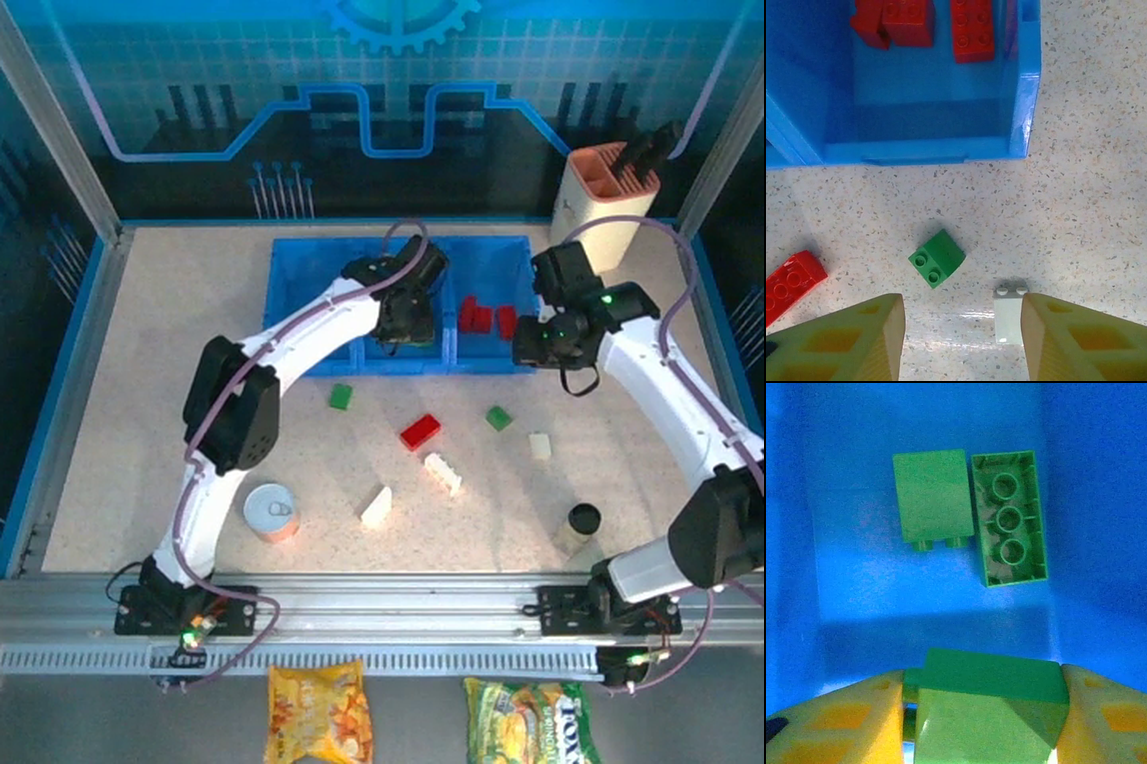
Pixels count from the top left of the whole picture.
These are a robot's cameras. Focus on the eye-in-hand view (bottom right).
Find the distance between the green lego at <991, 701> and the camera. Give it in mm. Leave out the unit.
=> 74
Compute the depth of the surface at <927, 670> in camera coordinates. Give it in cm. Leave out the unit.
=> 7.9
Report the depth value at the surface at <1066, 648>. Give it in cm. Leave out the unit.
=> 15.9
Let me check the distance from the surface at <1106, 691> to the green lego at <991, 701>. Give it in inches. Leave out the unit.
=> 1.1
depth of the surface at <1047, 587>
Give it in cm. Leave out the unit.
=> 17.3
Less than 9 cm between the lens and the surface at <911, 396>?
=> No
